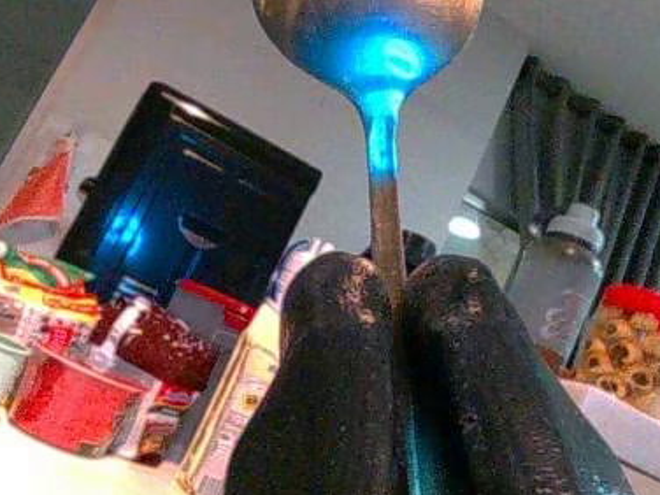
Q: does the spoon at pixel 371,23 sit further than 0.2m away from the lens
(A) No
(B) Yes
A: A
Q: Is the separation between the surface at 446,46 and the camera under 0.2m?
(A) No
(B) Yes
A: B
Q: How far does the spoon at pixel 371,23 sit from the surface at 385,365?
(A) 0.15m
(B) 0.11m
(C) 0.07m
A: C
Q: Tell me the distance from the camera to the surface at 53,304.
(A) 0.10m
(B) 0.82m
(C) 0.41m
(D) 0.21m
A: B
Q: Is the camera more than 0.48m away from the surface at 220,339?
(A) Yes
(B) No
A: A
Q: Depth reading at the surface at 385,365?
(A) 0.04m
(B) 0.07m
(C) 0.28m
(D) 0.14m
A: B
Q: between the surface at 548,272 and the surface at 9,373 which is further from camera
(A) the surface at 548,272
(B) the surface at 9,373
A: A
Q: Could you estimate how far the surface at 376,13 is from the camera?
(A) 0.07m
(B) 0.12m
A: B
